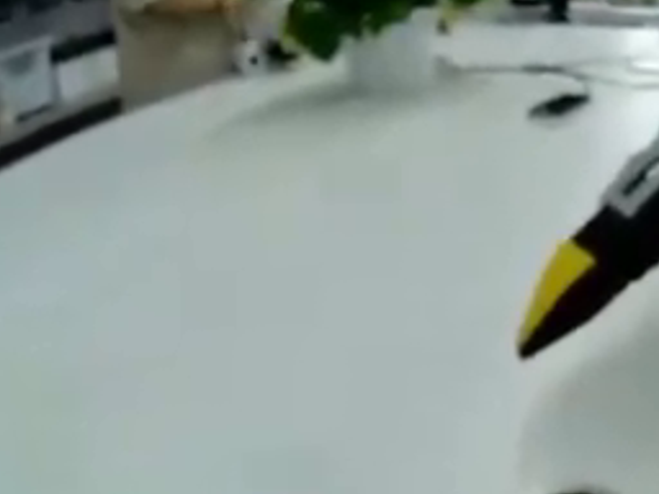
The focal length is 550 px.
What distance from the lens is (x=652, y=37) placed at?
125.7 cm

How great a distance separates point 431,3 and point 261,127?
0.296m

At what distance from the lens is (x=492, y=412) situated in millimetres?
209

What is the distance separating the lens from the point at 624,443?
17.6 centimetres

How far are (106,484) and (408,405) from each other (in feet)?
0.461

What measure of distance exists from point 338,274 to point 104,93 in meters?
2.221

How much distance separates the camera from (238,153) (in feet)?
2.042

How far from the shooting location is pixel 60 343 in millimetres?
322

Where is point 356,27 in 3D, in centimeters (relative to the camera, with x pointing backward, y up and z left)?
(-73.6, 30.9, -2.4)

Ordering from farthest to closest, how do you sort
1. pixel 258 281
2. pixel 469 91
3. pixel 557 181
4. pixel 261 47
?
pixel 261 47 > pixel 469 91 > pixel 557 181 > pixel 258 281

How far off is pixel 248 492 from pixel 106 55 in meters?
2.468

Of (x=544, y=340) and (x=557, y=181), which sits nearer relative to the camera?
(x=544, y=340)

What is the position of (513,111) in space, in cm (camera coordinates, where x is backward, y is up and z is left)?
(-62.3, 16.7, -21.7)

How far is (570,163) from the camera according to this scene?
44.4cm

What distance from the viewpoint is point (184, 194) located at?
20.78 inches

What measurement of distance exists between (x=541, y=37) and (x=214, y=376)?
1310 millimetres

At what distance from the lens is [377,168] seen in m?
0.497

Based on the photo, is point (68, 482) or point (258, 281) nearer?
point (68, 482)

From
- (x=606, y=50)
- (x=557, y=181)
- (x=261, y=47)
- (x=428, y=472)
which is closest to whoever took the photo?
(x=428, y=472)

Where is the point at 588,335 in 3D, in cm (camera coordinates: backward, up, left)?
(-23.8, -4.3, -12.2)

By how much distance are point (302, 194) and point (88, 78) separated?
2151 mm

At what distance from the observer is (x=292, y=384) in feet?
0.822

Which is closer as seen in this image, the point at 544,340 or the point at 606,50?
the point at 544,340
